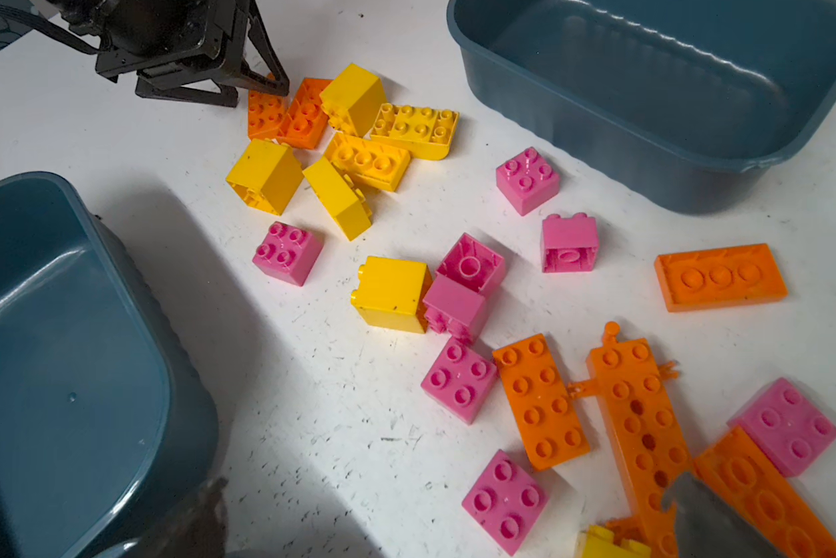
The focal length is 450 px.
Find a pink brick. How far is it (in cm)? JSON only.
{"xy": [503, 500], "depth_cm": 21.9}
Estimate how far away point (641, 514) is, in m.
0.21
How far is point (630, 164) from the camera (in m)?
0.28
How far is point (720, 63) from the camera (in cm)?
34.6
